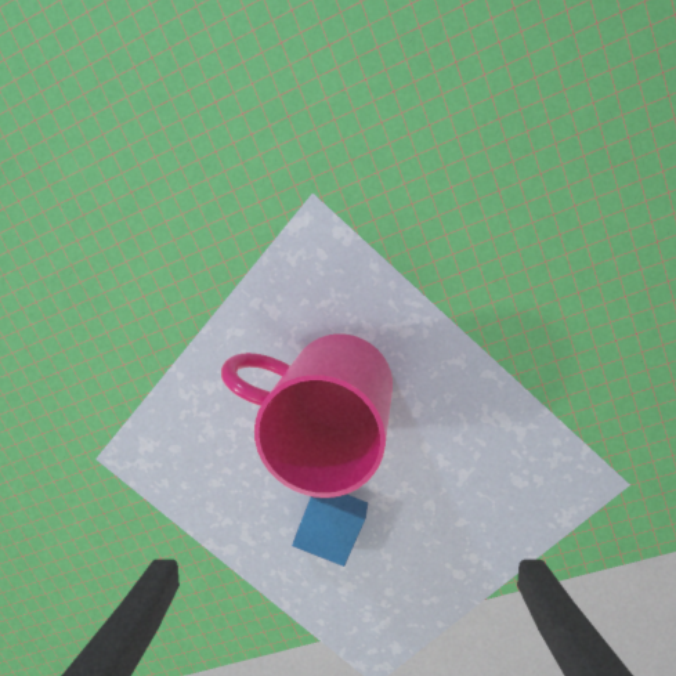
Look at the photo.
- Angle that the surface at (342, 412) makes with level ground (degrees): 0°
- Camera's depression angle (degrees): 74°
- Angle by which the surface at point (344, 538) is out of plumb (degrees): 90°
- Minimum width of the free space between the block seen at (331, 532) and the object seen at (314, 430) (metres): 0.047 m
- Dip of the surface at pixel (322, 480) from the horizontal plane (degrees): 90°
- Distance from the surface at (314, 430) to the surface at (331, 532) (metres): 0.082 m
